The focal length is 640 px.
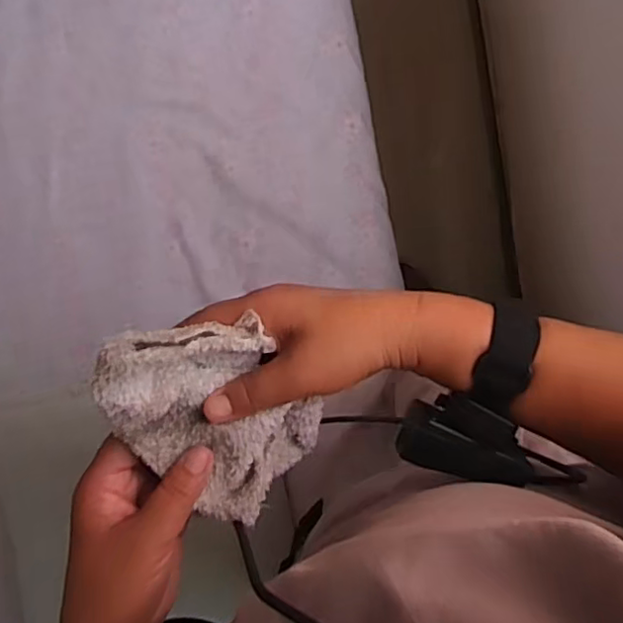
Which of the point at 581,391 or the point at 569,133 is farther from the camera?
the point at 569,133

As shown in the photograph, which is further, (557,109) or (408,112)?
(408,112)

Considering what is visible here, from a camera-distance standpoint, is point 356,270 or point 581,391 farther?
point 356,270

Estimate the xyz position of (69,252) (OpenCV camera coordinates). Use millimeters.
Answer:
(-361, -88, 952)

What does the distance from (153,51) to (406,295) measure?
749 millimetres

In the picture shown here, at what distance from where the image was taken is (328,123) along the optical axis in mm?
883

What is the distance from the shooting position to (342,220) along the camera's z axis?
887 millimetres

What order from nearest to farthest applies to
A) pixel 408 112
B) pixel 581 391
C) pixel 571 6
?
pixel 581 391 → pixel 571 6 → pixel 408 112

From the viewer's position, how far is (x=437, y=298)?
0.336m

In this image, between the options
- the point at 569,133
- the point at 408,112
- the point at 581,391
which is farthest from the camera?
the point at 408,112

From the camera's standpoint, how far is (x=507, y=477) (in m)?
0.347

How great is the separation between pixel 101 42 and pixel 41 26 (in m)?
0.094

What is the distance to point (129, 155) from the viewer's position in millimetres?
943

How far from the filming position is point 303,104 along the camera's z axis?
0.890 m

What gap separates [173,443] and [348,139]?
629 mm

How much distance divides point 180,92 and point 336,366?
2.367 feet

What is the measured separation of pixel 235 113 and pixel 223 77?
5.4 centimetres

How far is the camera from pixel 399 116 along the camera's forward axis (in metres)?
1.922

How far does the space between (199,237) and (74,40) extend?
0.345 meters

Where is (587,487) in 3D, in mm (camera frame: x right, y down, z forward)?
(172, 109, 396)

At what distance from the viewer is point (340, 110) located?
2.890ft

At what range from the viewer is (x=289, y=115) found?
89.7cm

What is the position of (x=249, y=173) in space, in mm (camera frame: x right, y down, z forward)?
(-89, -198, 915)
